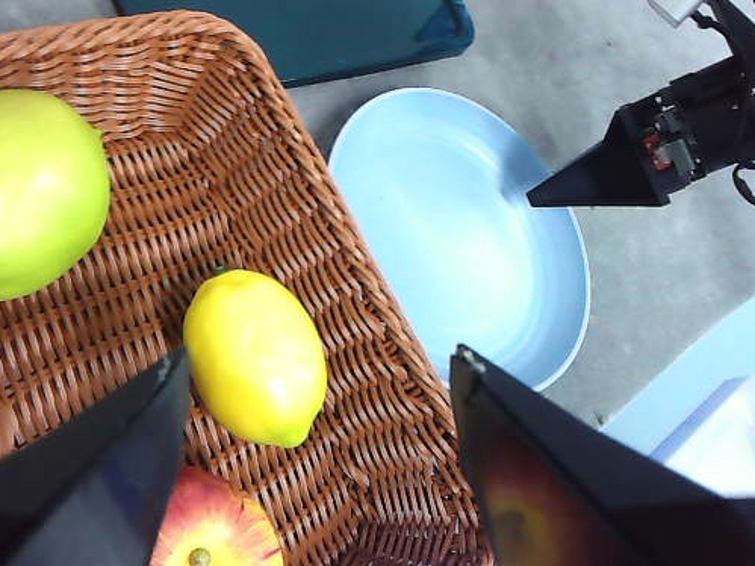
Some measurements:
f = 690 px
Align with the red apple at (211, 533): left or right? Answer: left
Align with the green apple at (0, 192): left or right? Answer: left
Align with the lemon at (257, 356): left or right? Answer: left
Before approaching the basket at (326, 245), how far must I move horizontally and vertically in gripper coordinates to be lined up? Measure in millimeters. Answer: right 2 mm / down 52 mm
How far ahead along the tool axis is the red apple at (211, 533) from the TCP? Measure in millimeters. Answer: 69 mm
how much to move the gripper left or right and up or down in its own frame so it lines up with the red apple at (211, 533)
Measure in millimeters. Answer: left 37 mm / down 107 mm
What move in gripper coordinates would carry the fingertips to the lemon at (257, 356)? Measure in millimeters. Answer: left 26 mm / down 73 mm / forward 127 mm
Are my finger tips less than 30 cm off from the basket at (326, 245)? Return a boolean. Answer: true
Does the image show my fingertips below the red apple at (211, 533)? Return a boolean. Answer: false
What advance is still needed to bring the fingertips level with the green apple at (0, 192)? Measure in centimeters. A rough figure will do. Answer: 12 cm
